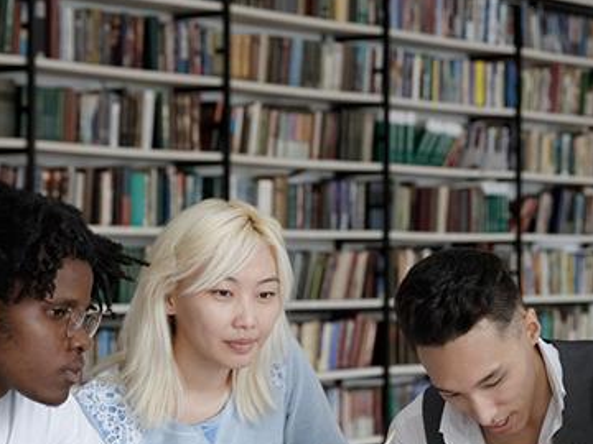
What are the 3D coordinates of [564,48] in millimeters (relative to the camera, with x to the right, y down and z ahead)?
(1185, -770, 6798)

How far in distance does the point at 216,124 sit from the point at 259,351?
2701mm

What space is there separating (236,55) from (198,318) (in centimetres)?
291

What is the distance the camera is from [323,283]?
19.1 ft

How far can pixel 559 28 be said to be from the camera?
6.78 m

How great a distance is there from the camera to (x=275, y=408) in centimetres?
286

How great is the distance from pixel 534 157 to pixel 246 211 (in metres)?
4.01

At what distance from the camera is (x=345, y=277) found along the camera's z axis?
19.3 feet

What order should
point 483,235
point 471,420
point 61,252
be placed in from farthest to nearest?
point 483,235, point 471,420, point 61,252

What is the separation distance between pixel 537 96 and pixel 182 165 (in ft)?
6.16

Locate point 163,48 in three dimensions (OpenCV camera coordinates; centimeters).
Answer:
(-46, -60, 537)

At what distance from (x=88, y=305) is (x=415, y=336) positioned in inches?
20.9

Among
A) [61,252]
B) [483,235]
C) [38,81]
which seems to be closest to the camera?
[61,252]

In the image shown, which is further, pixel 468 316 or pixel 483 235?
pixel 483 235

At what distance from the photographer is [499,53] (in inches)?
255

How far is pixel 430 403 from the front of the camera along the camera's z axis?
269cm

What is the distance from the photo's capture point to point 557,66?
679cm

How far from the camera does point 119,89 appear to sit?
5.27m

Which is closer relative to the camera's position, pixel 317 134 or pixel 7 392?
pixel 7 392

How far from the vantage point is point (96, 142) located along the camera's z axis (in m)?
5.15

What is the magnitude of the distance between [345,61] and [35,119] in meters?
1.45

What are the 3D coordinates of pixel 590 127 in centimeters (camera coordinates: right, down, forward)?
(135, -43, 702)

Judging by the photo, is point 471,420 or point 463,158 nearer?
point 471,420
